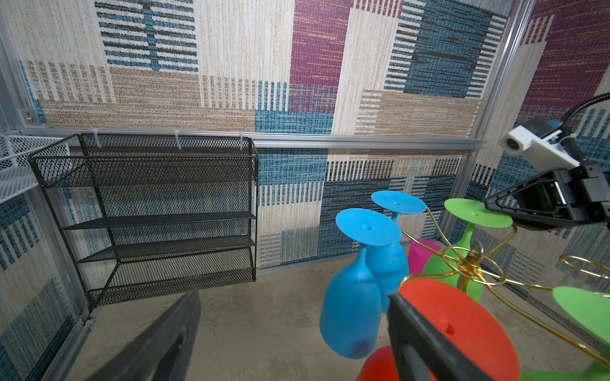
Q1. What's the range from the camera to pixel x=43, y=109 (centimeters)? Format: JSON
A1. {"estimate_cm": 39.9}

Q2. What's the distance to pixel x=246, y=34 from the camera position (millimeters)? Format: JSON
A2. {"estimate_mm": 450}

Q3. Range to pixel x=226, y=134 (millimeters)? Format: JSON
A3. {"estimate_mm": 479}

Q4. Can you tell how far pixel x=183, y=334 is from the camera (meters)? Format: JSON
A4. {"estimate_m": 0.078}

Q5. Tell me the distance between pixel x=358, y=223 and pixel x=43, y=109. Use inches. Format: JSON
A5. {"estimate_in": 23.3}

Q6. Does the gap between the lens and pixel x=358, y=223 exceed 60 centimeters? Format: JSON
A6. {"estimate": false}

